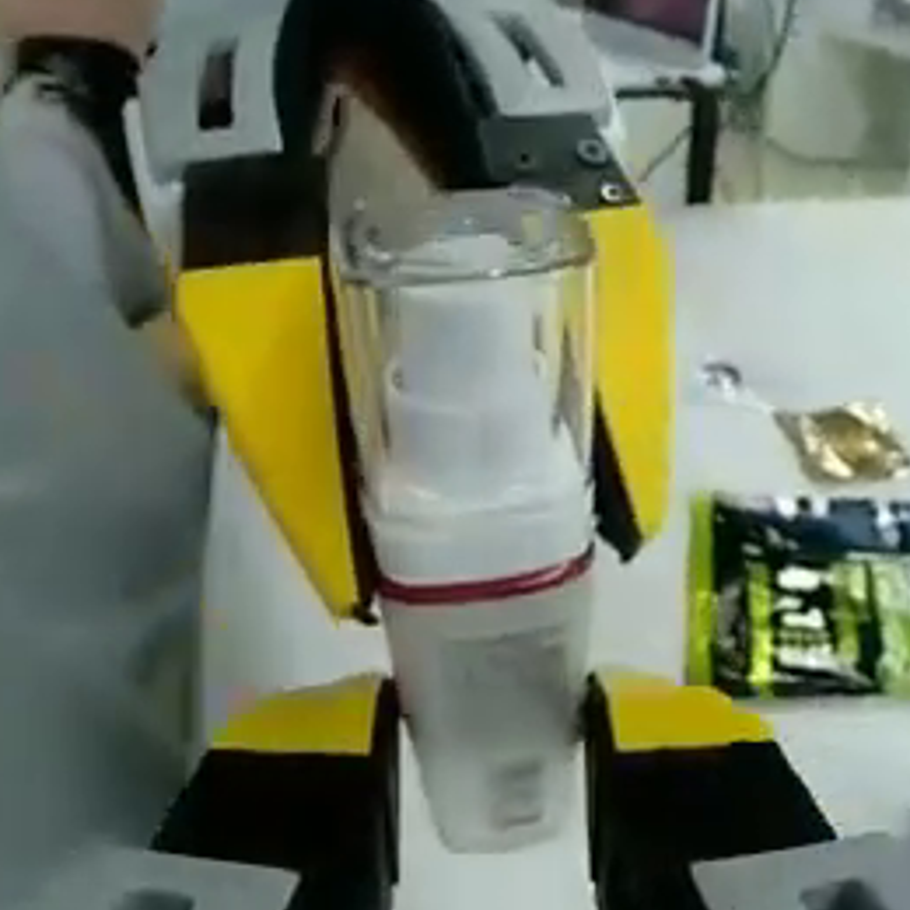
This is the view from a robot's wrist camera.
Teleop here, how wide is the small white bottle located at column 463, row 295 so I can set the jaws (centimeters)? 2.7 centimeters
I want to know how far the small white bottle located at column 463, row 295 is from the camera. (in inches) 2.9 inches
